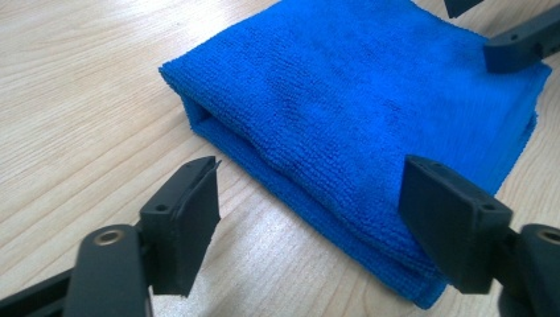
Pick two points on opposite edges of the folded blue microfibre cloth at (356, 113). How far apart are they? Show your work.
Physical size ≈ 12.7 cm
Edges: (217, 34), (495, 192)
Size in pixels = sqrt((495 - 217)^2 + (192 - 34)^2) = 320 px
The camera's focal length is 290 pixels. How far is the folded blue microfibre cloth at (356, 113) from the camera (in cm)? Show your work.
Depth = focal length * physical size / size in pixels = 290 * 12.7 / 320 = 11.5 cm
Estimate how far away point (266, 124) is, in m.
0.101
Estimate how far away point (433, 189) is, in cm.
7.7
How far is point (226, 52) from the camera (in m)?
0.119
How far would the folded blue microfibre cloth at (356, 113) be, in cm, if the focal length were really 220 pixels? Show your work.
Depth = focal length * physical size / size in pixels = 220 * 12.7 / 320 = 8.7 cm
